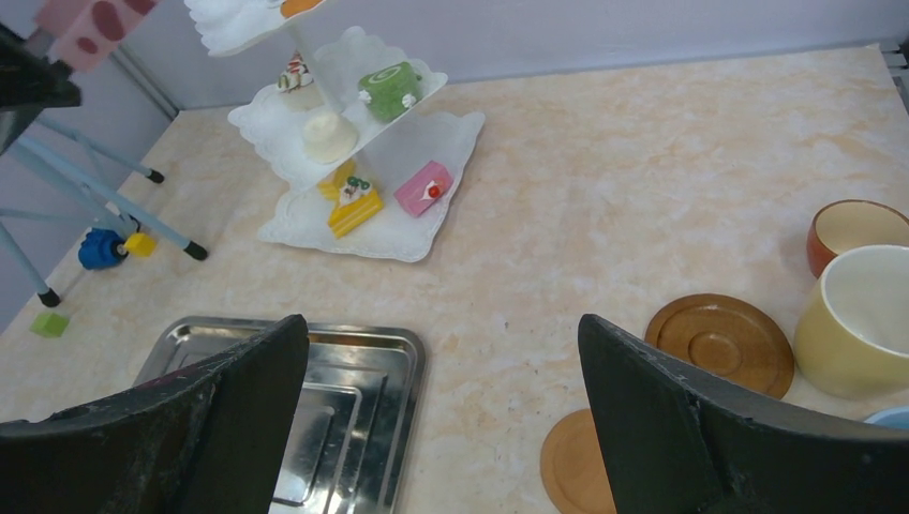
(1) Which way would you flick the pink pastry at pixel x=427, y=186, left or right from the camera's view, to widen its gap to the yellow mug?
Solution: left
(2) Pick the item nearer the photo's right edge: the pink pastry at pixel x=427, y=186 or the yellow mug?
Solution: the yellow mug
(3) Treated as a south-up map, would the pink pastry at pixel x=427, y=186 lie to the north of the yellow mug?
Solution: no
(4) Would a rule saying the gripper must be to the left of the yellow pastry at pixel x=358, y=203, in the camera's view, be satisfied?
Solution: no
